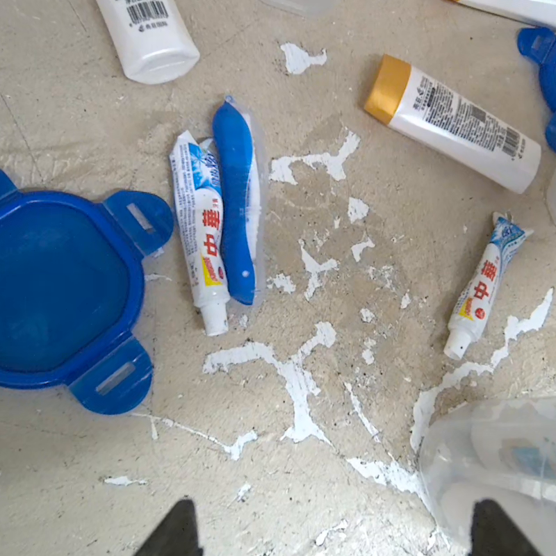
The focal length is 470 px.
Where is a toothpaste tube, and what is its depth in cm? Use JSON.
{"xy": [472, 311], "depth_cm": 27.0}
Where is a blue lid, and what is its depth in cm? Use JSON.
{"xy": [36, 276], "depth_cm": 21.5}
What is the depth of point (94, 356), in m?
0.213
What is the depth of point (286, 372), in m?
0.246
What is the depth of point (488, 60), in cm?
34.7
